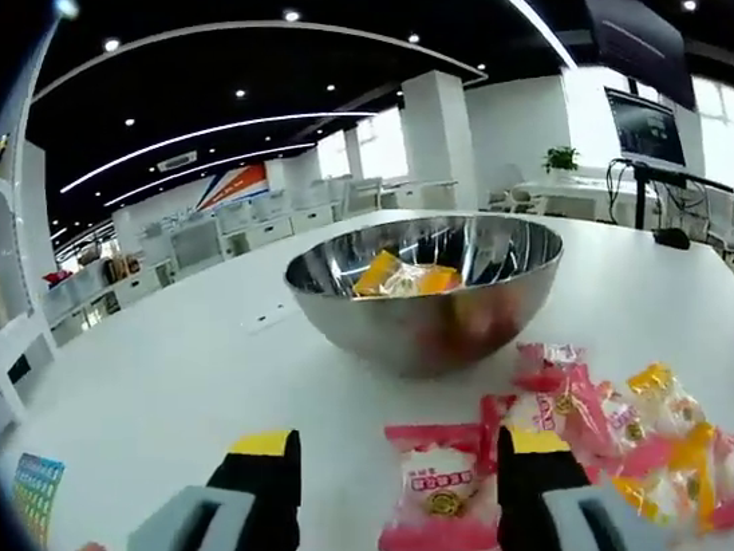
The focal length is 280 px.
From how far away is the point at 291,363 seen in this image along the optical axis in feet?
0.78

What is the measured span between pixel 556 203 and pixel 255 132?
18.661 feet

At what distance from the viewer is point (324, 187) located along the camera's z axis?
2.48 metres

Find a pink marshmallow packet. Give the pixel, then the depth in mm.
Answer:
(437, 485), 92 mm

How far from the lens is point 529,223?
208 millimetres

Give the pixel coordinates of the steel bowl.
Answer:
[423, 291]

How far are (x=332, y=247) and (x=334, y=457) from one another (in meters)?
0.18

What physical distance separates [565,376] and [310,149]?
716.0 centimetres

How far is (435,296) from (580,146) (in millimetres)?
4869

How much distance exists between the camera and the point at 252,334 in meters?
0.31

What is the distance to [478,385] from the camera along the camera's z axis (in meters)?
0.17

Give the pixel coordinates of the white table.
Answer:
(162, 385)

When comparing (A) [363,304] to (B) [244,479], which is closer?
(B) [244,479]

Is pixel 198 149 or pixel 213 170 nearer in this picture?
pixel 198 149

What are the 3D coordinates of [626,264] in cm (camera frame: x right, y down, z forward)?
(37.7, -2.5, 28.5)

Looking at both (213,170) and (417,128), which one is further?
(213,170)

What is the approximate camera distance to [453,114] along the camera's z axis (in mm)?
3698

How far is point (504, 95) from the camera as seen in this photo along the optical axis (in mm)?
3789

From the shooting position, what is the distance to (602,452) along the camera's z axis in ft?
0.25

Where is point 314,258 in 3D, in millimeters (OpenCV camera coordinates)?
(-45, -15, 238)
